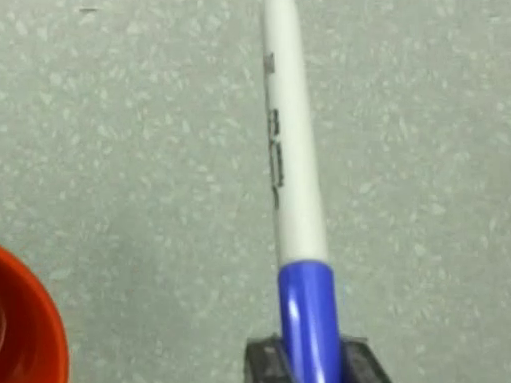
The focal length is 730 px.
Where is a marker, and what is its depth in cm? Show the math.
Pixel: (307, 283)
Edge pixels: (276, 235), (325, 230)
Span in pixels = √((325 − 276)² + (235 − 230)²) = 49 px
True span ≈ 1.2 cm
Distance = focal length × true span / span in pixels = 730 × 1.2 / 49 = 17.9 cm
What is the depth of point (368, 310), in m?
0.360
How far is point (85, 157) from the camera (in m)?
0.311
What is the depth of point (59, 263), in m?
0.315
